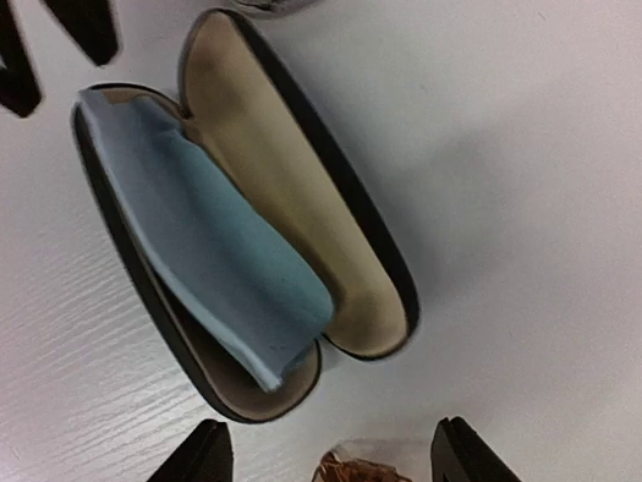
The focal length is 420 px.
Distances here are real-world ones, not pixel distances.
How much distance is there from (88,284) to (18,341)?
0.198 ft

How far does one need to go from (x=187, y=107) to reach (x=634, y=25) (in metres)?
0.289

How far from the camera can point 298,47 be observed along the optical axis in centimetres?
20.4

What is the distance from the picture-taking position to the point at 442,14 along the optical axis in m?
0.206

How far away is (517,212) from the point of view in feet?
0.625

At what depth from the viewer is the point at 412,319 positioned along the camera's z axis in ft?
0.500

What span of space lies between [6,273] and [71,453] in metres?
0.105

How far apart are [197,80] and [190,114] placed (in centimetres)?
1.8

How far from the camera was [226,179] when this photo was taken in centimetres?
18.0

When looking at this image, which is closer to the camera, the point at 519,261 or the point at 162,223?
the point at 162,223

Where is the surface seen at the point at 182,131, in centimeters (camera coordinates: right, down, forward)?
(-6.4, -5.0, 18.3)

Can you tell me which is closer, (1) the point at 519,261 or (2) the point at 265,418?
(2) the point at 265,418

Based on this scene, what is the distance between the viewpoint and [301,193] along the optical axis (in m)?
0.162

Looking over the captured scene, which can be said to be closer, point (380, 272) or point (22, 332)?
point (380, 272)

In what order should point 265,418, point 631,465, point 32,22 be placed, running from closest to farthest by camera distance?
point 265,418
point 631,465
point 32,22

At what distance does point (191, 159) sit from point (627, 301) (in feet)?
0.764

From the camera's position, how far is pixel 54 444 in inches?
7.10

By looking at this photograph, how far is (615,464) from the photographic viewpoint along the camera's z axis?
0.171 m

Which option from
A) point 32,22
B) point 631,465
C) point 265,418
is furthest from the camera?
point 32,22

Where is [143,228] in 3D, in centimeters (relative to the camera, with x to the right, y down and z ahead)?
(-6.4, -0.4, 14.2)

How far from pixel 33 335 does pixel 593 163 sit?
1.043 ft

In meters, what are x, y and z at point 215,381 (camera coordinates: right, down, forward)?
(-0.035, 0.047, 0.134)

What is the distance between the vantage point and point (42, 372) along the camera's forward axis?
0.609ft
